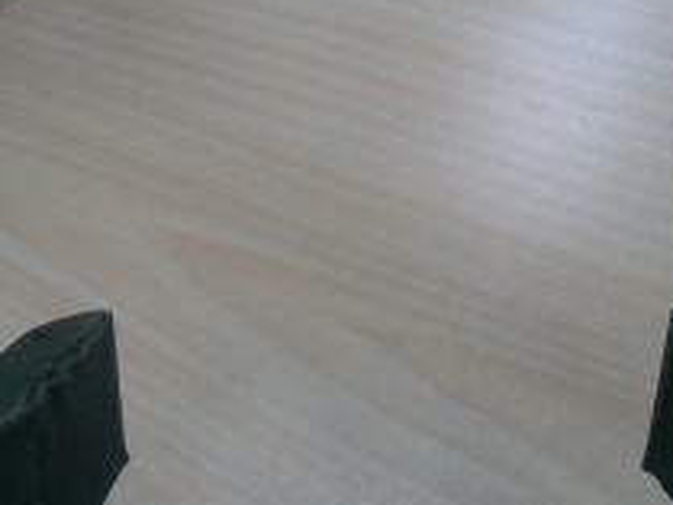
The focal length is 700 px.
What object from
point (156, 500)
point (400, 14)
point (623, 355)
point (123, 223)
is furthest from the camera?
point (400, 14)

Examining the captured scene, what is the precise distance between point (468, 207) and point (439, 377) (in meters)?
0.05

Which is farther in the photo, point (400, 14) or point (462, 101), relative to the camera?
point (400, 14)

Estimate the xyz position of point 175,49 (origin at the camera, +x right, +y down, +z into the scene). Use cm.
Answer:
(-4.8, -6.0, 21.1)

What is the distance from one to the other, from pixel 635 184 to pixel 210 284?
0.355 feet

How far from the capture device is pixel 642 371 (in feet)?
0.47

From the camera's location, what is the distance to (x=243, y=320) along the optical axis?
0.15m

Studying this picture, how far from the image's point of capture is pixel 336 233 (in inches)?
6.58

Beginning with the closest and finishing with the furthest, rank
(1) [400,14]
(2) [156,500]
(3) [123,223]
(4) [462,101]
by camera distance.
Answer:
(2) [156,500], (3) [123,223], (4) [462,101], (1) [400,14]

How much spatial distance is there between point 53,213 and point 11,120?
3.9 centimetres

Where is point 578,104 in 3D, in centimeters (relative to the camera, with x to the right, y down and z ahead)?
(6.7, -4.1, 19.7)

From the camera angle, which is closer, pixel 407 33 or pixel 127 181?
pixel 127 181

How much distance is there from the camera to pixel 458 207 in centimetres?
17.2

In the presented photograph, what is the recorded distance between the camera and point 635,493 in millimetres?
129

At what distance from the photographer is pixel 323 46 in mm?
212

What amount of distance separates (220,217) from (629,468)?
10.5 cm

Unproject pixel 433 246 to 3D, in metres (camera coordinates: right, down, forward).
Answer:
(0.023, -0.001, 0.165)

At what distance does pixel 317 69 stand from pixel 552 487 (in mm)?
132

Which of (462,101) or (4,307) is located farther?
(462,101)

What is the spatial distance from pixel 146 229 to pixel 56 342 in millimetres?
91

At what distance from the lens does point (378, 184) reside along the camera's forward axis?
0.580 feet

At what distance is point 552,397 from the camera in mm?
141

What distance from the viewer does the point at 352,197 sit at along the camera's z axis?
0.17m
